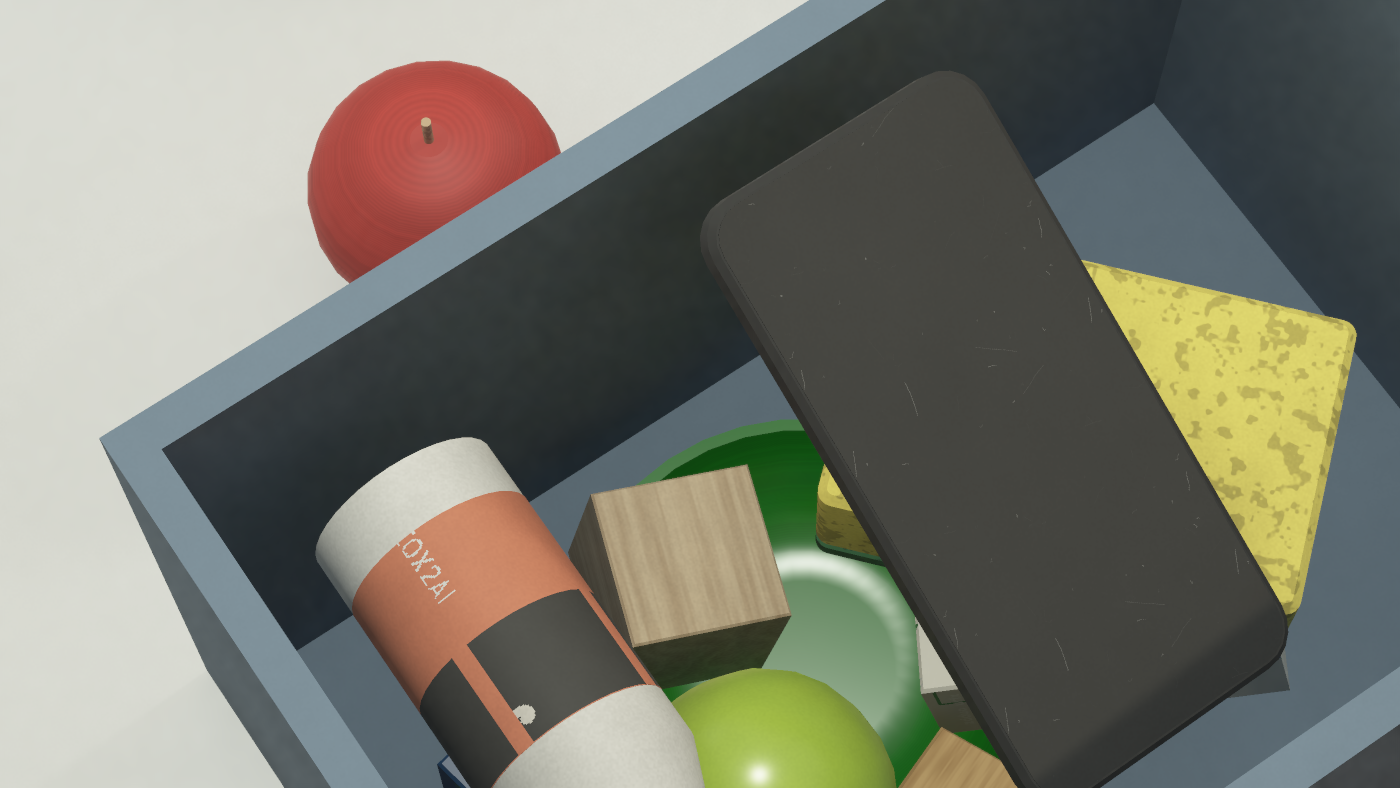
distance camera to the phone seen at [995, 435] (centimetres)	74.6
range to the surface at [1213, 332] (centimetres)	79.0
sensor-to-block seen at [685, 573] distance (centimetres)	83.0
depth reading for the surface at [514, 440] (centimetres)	85.8
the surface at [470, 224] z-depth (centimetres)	74.9
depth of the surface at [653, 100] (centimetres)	76.0
